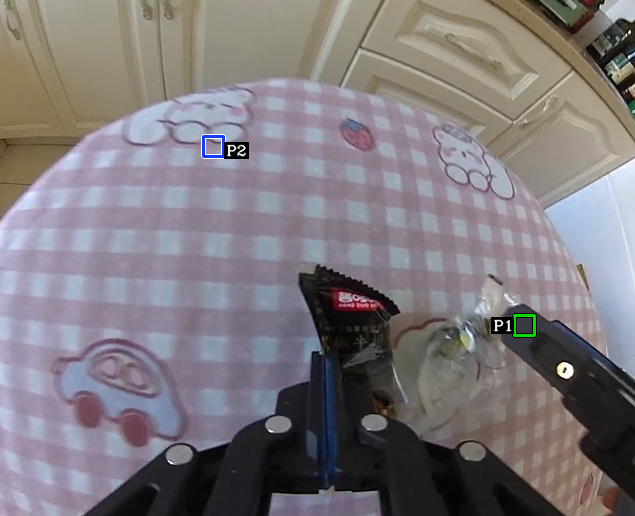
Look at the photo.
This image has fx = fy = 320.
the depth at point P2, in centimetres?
The camera is separated from point P2 by 16.1 cm.

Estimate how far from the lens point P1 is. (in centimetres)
From where the picture was taken, point P1 is about 10.5 cm away.

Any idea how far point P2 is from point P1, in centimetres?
Between point P2 and point P1, the distance is 17.5 cm.

